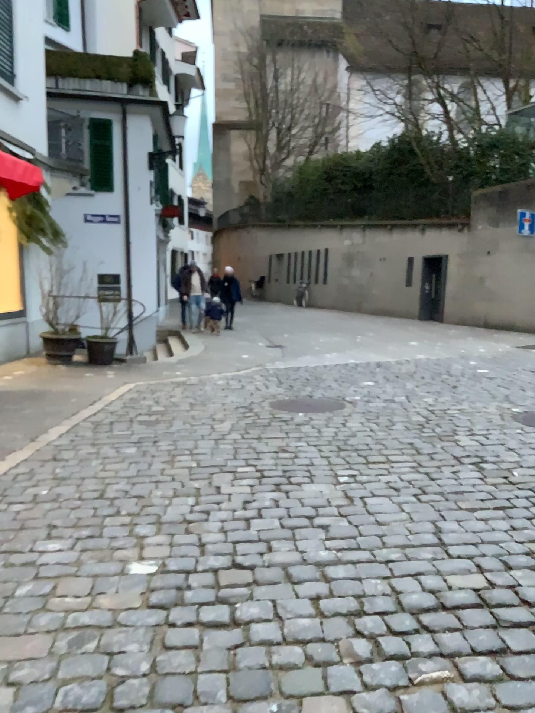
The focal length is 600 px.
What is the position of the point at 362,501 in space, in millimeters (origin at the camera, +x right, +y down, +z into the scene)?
(536, 853, 3336)

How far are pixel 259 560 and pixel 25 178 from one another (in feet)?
8.21

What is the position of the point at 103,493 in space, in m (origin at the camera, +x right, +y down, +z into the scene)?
(-0.95, 0.84, 3.46)

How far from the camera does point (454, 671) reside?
1931mm

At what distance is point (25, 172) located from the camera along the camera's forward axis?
11.4ft

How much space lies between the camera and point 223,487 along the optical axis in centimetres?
356

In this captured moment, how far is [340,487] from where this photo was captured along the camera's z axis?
11.7 ft

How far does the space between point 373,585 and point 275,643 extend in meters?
0.55

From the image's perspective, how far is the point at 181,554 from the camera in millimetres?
2713

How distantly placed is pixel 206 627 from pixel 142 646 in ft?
0.78

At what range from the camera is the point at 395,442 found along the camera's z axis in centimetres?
447

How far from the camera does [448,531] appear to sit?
292 centimetres

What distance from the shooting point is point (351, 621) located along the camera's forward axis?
2.20m

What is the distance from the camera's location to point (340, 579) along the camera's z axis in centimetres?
249

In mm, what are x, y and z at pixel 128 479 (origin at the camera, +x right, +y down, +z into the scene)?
(-856, 808, 3699)

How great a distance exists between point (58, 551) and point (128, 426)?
7.26 feet

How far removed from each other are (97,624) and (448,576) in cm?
142
